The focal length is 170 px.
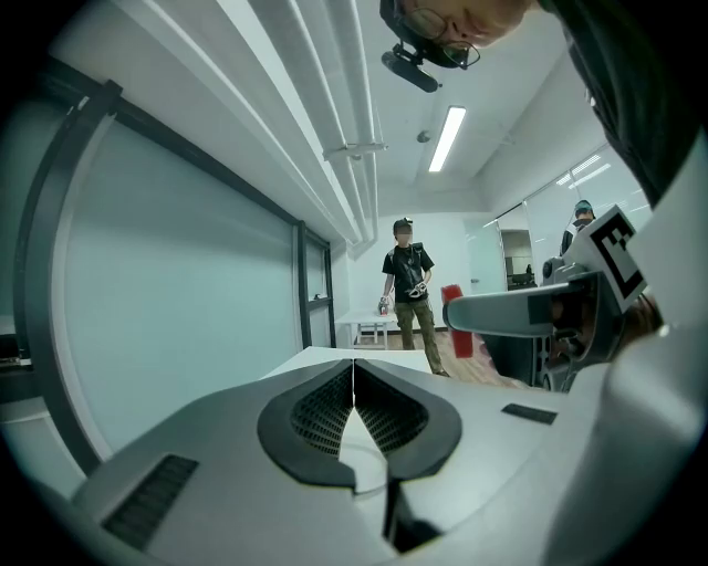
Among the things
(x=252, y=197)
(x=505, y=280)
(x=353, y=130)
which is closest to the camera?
(x=252, y=197)

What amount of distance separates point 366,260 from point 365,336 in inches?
63.70

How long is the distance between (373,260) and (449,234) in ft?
5.793

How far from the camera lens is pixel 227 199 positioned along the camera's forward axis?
2.590ft

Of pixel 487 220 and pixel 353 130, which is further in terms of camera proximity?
pixel 487 220

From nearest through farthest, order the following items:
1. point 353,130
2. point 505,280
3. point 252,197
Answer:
1. point 252,197
2. point 353,130
3. point 505,280

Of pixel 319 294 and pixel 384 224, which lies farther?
pixel 384 224

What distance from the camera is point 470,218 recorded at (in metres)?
3.177

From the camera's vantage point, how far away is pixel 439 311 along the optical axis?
3.212 meters

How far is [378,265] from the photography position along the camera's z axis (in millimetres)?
3486

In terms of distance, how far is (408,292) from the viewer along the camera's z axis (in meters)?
1.842

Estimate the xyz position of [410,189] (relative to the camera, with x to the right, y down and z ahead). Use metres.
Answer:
(1.343, -2.129, 3.471)

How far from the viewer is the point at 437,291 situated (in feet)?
10.621

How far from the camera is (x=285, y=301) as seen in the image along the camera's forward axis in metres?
1.433

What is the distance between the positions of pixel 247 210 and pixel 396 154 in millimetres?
2804

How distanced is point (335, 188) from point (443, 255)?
107.12 inches

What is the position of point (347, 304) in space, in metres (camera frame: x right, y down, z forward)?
(-0.075, 0.352, 2.501)

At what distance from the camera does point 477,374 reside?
1.610 meters

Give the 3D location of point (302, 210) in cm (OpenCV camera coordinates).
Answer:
(-44.9, -63.3, 139.4)

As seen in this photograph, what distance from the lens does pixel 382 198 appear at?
3.577 metres

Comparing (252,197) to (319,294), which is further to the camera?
(319,294)

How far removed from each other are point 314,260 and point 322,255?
0.308 meters

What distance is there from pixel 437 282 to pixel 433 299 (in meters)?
0.357
